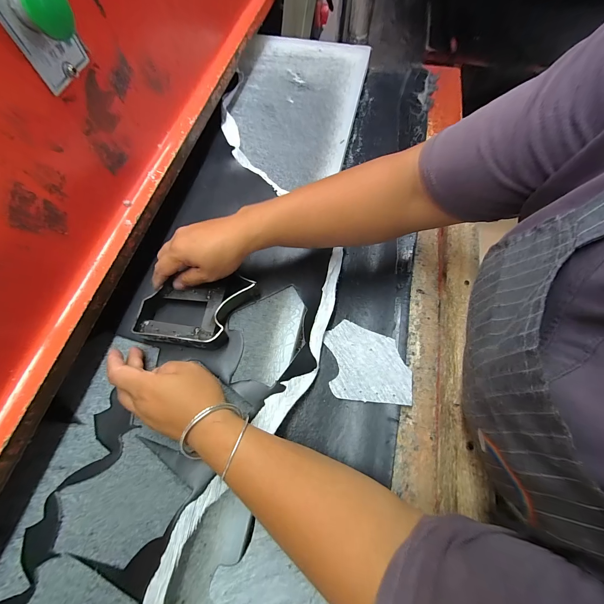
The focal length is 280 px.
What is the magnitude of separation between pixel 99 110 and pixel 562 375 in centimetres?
47.7

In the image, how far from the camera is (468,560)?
0.178 m

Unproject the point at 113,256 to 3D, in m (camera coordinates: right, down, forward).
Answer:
(-0.225, -0.055, 0.336)

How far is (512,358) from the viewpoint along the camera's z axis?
17.5 cm

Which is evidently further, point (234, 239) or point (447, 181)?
point (234, 239)

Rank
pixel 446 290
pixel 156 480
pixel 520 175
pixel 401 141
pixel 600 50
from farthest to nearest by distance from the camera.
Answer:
pixel 401 141
pixel 446 290
pixel 156 480
pixel 520 175
pixel 600 50

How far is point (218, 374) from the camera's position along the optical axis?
1.131 feet

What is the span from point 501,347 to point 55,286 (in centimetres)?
40.5

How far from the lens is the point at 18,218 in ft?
0.814

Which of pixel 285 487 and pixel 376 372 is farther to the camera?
pixel 376 372

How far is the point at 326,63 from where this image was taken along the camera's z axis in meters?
0.626

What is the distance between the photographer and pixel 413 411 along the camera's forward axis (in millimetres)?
345

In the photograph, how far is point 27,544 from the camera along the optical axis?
27.4 cm

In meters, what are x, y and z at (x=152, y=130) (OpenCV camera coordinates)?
(-0.205, -0.236, 0.386)

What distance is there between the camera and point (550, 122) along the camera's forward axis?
0.196 metres

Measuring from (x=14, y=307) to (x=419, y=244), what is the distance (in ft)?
1.643

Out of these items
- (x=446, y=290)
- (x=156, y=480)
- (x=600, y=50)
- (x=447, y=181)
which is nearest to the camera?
(x=600, y=50)

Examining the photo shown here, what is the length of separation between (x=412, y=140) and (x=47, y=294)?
2.053 ft

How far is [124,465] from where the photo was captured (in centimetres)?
30.4

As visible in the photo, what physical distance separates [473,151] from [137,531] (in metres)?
0.476

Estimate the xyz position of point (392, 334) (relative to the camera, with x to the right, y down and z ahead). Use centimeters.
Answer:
(12.4, 4.4, 38.4)

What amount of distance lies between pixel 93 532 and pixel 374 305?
0.408 metres

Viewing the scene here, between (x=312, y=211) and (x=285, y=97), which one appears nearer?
(x=312, y=211)
